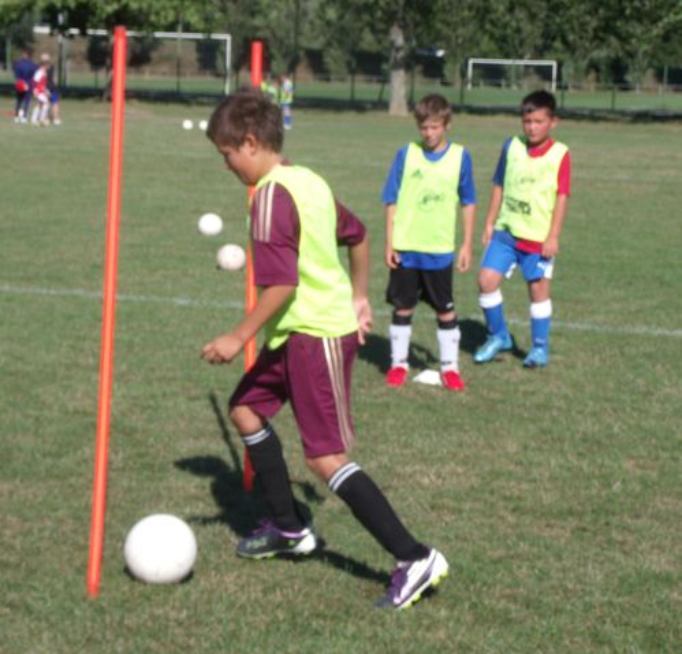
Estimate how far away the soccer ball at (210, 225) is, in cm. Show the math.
Endpoints: (197, 223), (223, 223)
Actual size: about 29.4 cm
Apparent size = 223 - 197 = 26 px
Focal length: about 1370 px
Depth = focal length * actual size / apparent size = 1370 * 29.4 / 26 = 1549.2 cm
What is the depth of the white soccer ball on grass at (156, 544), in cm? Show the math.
Endpoints: (123, 548), (197, 548)
Actual size: about 27.4 cm
Apparent size = 197 - 123 = 74 px
Depth = focal length * actual size / apparent size = 1370 * 27.4 / 74 = 507.3 cm
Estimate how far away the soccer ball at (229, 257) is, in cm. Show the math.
Endpoints: (216, 257), (245, 257)
Actual size: about 27.8 cm
Apparent size = 245 - 216 = 29 px
Depth = focal length * actual size / apparent size = 1370 * 27.8 / 29 = 1313.3 cm
